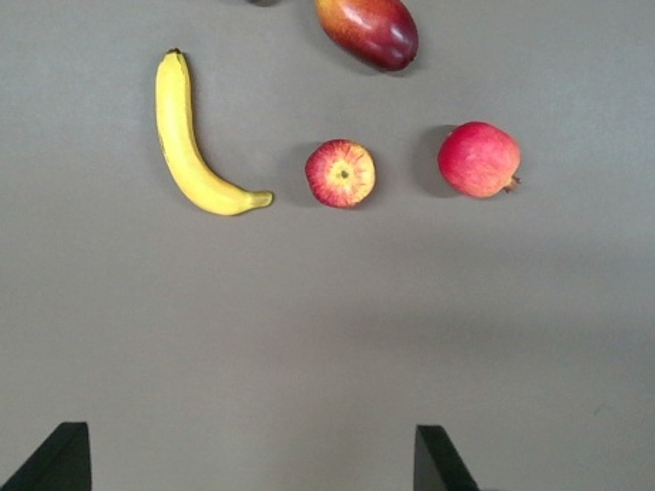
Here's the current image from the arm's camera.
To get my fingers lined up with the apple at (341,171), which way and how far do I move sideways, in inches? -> For the apple at (341,171): 2.5 in to the right.
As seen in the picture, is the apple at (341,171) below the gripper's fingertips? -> No.
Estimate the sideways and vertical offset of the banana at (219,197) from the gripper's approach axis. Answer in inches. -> To line the gripper up with the banana at (219,197) in its own frame, it should move 2.4 in to the left and 3.0 in up.
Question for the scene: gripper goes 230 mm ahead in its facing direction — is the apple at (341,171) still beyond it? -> yes
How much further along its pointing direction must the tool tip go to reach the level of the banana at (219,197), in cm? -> 43.9 cm from the fingertips.
